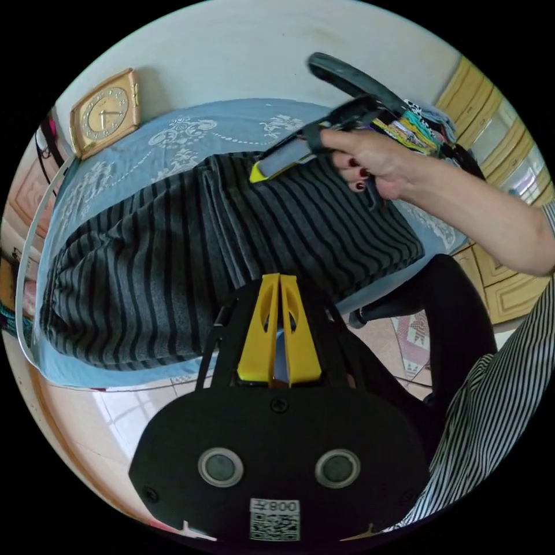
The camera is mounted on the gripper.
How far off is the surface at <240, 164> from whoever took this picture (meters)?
About 0.302 m.

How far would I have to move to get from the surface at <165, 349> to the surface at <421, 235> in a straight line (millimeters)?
About 714 mm.

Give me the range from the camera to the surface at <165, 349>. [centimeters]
17.3 cm, roughly.

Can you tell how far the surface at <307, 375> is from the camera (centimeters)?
The camera is 6.2 cm from the surface at <307, 375>.

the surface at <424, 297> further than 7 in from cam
Yes

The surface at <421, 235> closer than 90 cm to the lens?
Yes

